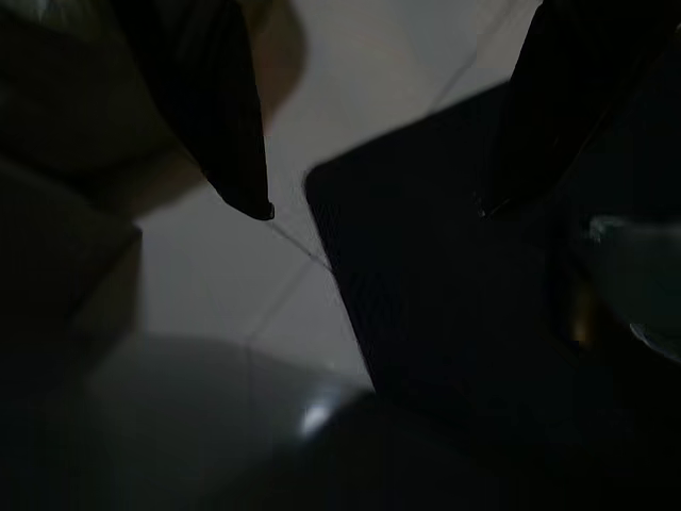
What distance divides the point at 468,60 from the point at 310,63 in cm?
30.4

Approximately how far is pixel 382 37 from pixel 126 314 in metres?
0.735

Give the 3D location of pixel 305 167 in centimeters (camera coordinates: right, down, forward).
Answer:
(-6.4, -17.6, 78.0)

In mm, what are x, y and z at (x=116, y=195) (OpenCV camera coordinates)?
(-458, -139, 859)

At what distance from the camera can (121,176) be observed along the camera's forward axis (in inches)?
33.40

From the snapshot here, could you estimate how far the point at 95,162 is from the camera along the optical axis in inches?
31.52

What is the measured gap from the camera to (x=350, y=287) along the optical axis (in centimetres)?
68.3

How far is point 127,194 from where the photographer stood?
2.844ft

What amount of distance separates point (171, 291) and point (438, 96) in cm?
60.9

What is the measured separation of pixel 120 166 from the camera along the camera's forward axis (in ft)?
2.717

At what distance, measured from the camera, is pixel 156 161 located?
86.0 centimetres

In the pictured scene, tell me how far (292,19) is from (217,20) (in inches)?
36.17

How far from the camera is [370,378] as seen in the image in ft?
2.094

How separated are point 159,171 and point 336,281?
0.451 meters

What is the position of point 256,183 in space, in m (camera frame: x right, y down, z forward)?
(-0.020, -0.019, 0.103)

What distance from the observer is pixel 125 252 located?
0.836 m

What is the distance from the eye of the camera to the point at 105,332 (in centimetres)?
81.8

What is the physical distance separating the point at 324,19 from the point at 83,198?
1.937 ft
